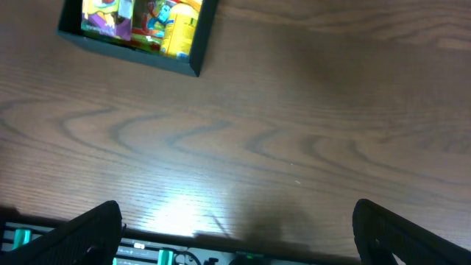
Which way is the box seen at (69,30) from the gripper, left or right?
a: left
b: right

a: left

In the gripper's frame of reference, is the box up or down from the jaws' axis, and how much?
a: 0.061 metres up
b: 0.061 metres down

a: 0.061 metres up

How far does the hand need to go straight ahead to be even with the box?
a: 0.327 metres
b: 0.699 metres

a: 0.327 metres

